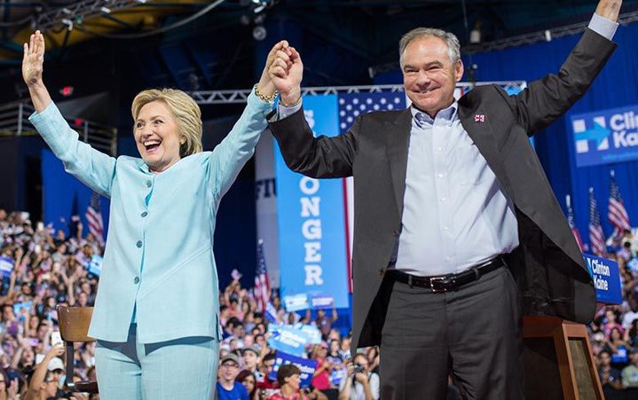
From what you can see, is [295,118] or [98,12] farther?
[98,12]

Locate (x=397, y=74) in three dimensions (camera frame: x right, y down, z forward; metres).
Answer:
(1.48, -2.36, 14.26)

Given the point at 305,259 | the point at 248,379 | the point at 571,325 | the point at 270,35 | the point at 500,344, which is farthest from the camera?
the point at 270,35

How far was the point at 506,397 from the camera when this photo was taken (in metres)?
1.82

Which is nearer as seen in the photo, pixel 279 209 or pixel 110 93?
pixel 279 209

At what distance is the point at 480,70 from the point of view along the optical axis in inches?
545

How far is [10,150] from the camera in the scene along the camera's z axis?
461 inches

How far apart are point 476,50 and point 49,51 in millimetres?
8085

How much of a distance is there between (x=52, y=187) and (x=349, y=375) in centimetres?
689

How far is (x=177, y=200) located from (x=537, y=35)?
12291 millimetres

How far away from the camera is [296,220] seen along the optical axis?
10.7 meters

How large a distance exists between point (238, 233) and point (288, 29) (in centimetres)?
416

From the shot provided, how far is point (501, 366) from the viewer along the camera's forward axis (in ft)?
5.98

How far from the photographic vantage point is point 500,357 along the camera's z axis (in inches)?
71.9

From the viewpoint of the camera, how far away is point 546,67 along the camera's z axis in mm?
13352

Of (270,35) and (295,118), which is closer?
(295,118)

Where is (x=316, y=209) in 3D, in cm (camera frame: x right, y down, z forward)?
(-4, 14, 1080)

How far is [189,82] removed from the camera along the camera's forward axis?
13055mm

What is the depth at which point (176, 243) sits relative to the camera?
1980 mm

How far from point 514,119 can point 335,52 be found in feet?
43.7

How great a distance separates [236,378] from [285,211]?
4.71 meters

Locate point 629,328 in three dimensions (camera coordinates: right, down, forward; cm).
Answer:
(369, 153, 905)

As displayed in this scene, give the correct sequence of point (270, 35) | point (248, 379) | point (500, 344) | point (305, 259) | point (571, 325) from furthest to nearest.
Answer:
point (270, 35) > point (305, 259) > point (248, 379) > point (571, 325) > point (500, 344)
